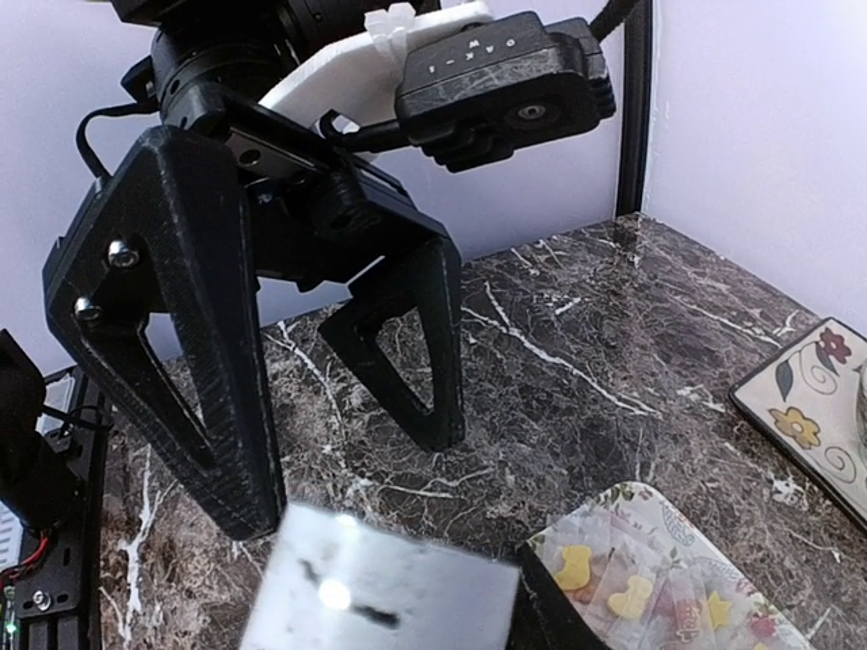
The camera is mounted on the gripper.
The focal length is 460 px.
If a pan meant to centre the golden cookie at pixel (573, 578) went the right way but far too far, which edge of the view would the golden cookie at pixel (573, 578) drift toward, left or right?
Left.
Turn this picture through a half turn: is the floral tray at pixel (642, 576) then on the right or left of it?
Left.
